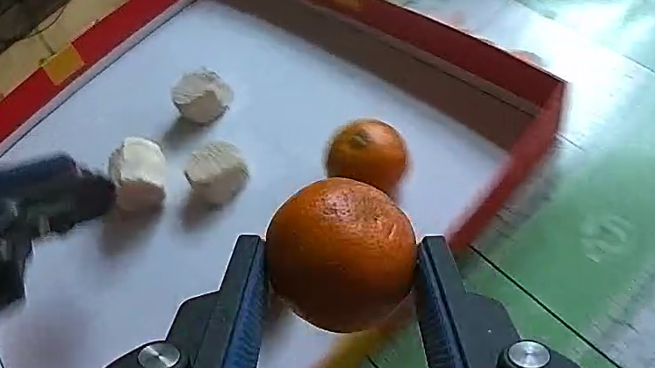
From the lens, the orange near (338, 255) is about 10.8 centimeters away.
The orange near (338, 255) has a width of 3.3 centimeters.
